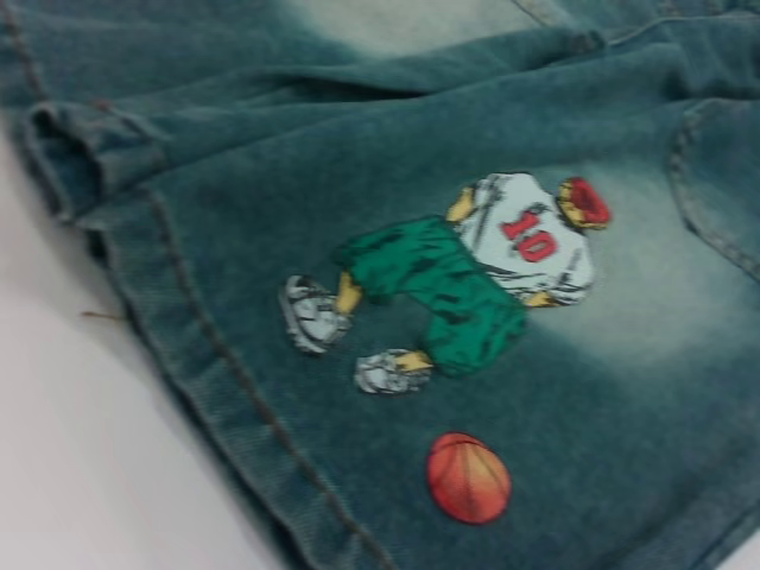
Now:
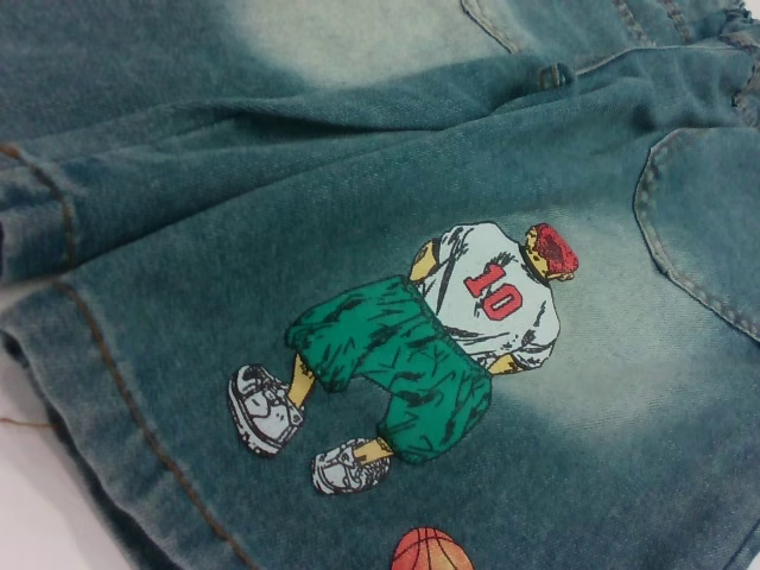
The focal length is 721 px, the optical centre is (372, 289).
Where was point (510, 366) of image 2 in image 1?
[545, 301]
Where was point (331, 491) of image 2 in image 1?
[374, 390]
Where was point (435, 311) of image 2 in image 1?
[472, 250]
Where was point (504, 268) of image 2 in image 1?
[538, 216]
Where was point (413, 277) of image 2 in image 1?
[451, 218]
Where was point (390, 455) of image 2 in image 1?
[429, 367]
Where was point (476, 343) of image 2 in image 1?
[512, 280]
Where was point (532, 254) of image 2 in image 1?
[567, 205]
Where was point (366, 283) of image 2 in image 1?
[407, 220]
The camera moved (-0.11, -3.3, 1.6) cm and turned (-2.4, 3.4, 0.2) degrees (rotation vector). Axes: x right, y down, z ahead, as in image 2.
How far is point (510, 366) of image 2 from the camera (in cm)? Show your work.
Same point in image 1: (545, 301)
Lens distortion: small
Corrected for the turn = (545, 301) rotated by (2.4, -3.4, -0.2) degrees = (500, 270)
Shift in y = 270 - 366 = -96 px
Pixels from centre = 270 - 289 = -19 px
Depth = (focal length * move down - pixels from centre * move ahead) / shift = (721 * (-3.3) - (-19) * 1.6) / (-96) = (-2379.3 - (-30.4)) / (-96) = -2348.9 / (-96) = 24.5 cm
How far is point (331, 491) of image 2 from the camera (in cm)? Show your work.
Same point in image 1: (374, 390)
Lens distortion: small
Corrected for the turn = (374, 390) rotated by (2.4, -3.4, -0.2) degrees = (332, 360)
Shift in y = 360 - 491 = -131 px
Pixels from centre = 360 - 289 = 71 px
Depth = (focal length * move down - pixels from centre * move ahead) / shift = (721 * (-3.3) - 71 * 1.6) / (-131) = (-2379.3 - 113.6) / (-131) = -2492.9 / (-131) = 19.0 cm
